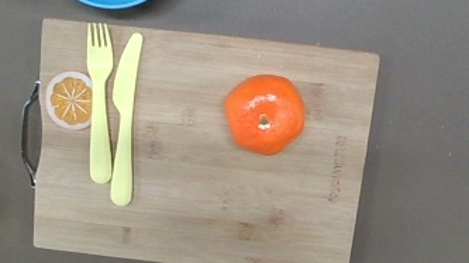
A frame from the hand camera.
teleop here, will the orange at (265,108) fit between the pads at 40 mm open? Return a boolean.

false

